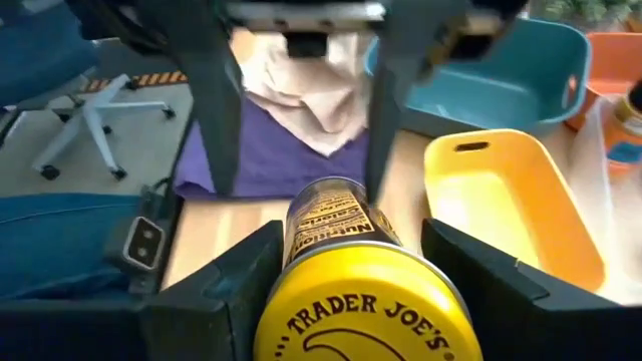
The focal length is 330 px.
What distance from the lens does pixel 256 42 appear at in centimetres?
52.9

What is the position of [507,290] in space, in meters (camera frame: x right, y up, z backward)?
(0.037, -0.022, -0.063)

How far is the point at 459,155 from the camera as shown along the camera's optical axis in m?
0.322

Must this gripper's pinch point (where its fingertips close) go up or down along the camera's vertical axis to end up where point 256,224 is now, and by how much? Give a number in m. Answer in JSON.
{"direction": "down", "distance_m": 0.028}

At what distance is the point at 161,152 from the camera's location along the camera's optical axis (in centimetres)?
153.3

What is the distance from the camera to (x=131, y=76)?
182.0cm

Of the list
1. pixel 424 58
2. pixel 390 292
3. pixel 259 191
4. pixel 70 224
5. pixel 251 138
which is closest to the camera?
pixel 390 292

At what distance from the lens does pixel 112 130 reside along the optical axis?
1.658 metres

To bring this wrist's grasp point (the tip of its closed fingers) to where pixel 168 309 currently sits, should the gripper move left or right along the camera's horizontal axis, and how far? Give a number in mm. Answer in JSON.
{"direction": "left", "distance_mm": 30}

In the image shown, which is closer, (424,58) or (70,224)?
(424,58)

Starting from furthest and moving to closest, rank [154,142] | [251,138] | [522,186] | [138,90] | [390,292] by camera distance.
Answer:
[138,90] > [154,142] > [251,138] > [522,186] > [390,292]

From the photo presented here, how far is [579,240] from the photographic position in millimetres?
244

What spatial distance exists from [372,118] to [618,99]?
0.284 meters

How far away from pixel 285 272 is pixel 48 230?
64.0 centimetres

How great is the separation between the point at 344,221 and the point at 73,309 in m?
0.063

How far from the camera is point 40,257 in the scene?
515mm

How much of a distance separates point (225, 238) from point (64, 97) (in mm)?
1789

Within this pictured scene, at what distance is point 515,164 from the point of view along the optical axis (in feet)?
1.036

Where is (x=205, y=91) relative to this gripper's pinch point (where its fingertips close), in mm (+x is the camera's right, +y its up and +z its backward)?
(-55, 53, -16)

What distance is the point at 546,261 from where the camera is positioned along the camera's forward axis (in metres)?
0.278

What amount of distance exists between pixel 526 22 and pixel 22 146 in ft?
7.282

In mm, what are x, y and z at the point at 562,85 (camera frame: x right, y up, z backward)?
(257, 101, -342)

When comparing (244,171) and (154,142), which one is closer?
(244,171)

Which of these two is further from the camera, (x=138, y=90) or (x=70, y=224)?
(x=138, y=90)

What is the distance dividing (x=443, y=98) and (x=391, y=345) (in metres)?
0.398

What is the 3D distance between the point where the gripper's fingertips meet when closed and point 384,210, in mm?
236

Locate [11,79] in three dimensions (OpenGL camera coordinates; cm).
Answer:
(-102.5, 33.4, -106.5)
